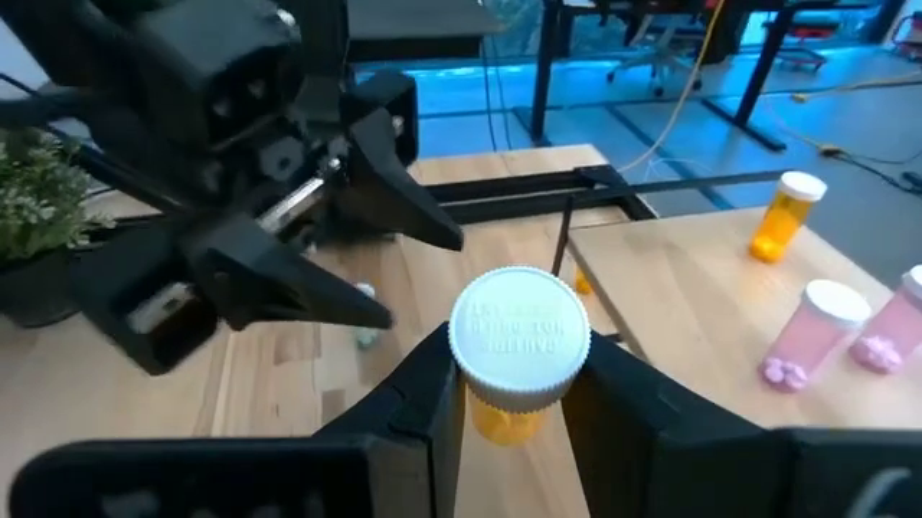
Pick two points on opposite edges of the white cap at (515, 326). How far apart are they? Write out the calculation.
True size ≈ 2.8 cm
Edges: (488, 272), (553, 402)
Apparent size = √((553 − 488)² + (402 − 272)²) = 145 px
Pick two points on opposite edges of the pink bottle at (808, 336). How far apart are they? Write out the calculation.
True size ≈ 6.7 cm
Edges: (769, 385), (848, 288)
Apparent size = √((848 − 769)² + (385 − 288)²) = 125 px
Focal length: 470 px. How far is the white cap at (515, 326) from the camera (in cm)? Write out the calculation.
Depth = focal length × true size / apparent size = 470 × 2.8 / 145 = 9.1 cm
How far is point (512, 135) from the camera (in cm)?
270.9
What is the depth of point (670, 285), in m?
0.317
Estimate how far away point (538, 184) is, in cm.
67.4
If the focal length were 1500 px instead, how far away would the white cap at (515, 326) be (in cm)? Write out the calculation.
Depth = focal length × true size / apparent size = 1500 × 2.8 / 145 = 29.0 cm
